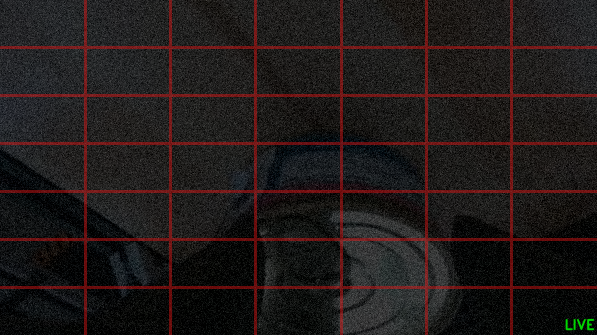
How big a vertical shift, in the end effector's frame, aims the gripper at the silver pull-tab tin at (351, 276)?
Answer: Down: 1.8 centimeters.
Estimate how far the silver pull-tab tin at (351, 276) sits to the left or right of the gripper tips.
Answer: Left: 0.3 centimeters.
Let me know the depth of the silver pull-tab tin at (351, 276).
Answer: 12.1 centimeters.
